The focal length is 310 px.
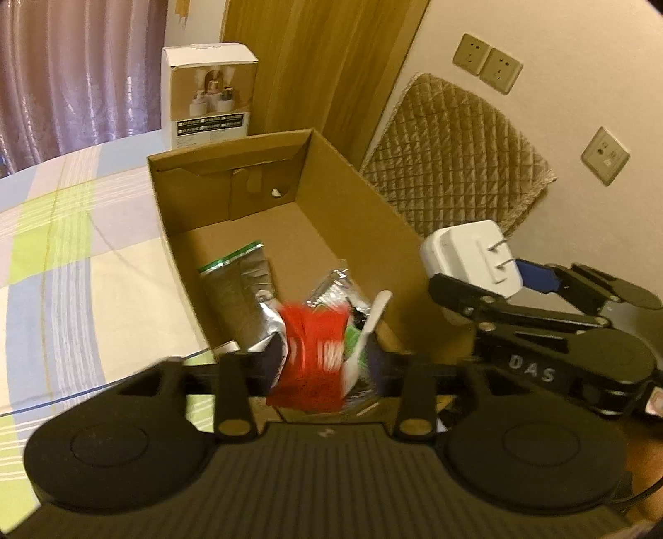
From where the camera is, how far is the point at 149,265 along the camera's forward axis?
0.34 m

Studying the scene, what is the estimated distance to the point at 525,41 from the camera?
424 millimetres

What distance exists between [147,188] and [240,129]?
17.6 cm

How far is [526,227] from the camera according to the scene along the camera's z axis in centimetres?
59.7

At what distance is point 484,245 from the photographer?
0.588 feet

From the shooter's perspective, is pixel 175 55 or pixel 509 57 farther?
pixel 509 57

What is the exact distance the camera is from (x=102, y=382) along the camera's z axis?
24.1cm

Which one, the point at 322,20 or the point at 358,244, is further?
the point at 322,20

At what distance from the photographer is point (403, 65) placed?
2.314ft

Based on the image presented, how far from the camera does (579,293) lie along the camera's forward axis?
0.15m

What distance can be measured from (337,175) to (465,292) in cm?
24.4

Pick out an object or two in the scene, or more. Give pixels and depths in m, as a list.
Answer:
- grey zip bag [238,286]: 0.305 m
- white product box [209,93]: 0.374 m
- open cardboard box [364,195]: 0.335 m
- quilted cushion [451,161]: 0.638 m
- blurred red snack packet [314,356]: 0.144 m
- checked sheet [61,232]: 0.321 m

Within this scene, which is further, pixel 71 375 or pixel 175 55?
pixel 175 55

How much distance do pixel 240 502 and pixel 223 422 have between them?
2.6 cm

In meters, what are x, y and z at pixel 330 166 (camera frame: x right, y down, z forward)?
(0.005, -0.122, 0.367)

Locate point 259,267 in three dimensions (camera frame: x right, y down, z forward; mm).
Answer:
(-69, 2, 317)

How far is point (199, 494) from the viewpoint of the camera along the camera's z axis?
0.04 meters

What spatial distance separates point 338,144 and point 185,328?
2.310ft
